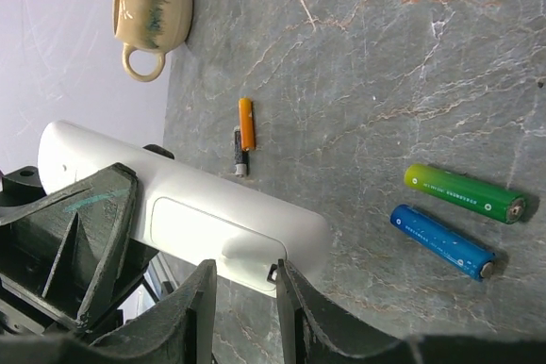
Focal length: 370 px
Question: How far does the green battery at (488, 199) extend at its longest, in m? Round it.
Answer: 0.04

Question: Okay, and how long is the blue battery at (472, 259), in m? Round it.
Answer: 0.04

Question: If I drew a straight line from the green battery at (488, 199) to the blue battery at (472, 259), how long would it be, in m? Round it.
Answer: 0.02

